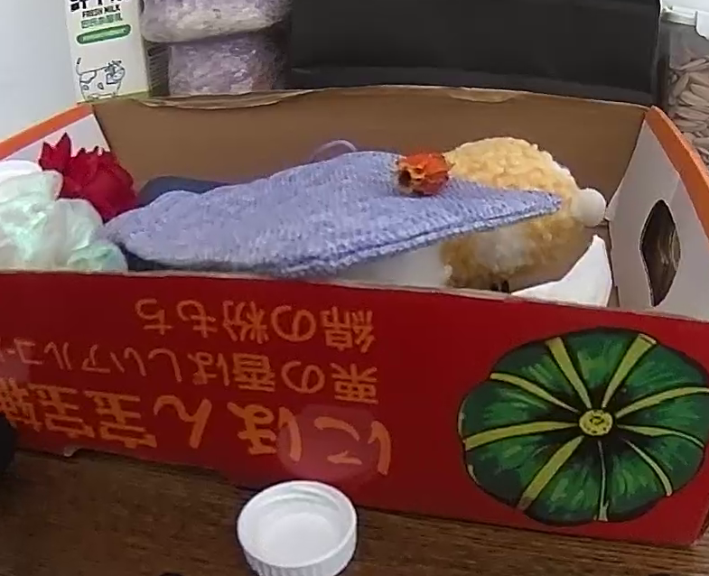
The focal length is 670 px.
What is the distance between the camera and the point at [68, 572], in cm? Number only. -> 15.8
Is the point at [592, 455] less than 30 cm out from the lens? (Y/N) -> Y
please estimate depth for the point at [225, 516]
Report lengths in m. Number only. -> 0.175
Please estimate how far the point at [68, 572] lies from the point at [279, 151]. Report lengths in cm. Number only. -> 26.6
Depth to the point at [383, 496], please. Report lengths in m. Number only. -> 0.168
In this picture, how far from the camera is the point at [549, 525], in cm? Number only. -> 15.9
